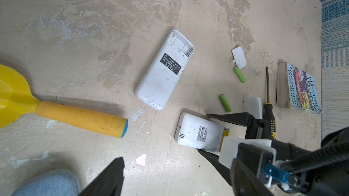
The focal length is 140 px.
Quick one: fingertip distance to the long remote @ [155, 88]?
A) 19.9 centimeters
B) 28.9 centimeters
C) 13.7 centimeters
C
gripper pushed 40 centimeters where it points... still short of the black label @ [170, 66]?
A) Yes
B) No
B
